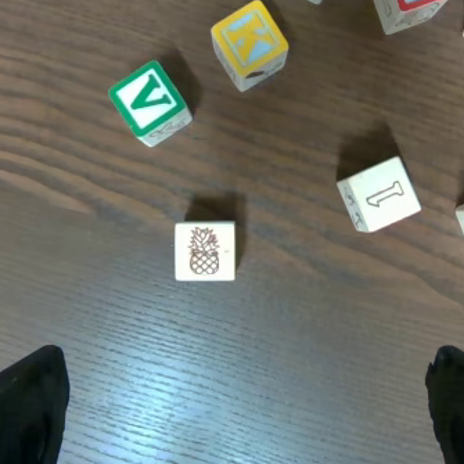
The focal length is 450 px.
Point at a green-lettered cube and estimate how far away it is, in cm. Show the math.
Position in the image: (147, 99)
Endpoints: (126, 120), (175, 88)
Size in the image = √((175 − 126)² + (120 − 88)²) = 59 px
Real size ≈ 3.0 cm
Distance = focal length × real size ÷ size in the image = 450 × 3.0 ÷ 59 = 22.9 cm
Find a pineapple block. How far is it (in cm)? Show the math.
Position in the image: (202, 237)
Endpoints: (175, 251), (234, 251)
Size in the image = 234 − 175 = 59 px
Real size ≈ 3.0 cm
Distance = focal length × real size ÷ size in the image = 450 × 3.0 ÷ 59 = 22.9 cm
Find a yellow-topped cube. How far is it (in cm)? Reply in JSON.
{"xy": [251, 47], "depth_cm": 22.8}
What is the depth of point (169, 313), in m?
0.259
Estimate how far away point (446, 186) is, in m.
0.259
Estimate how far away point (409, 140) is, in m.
0.260
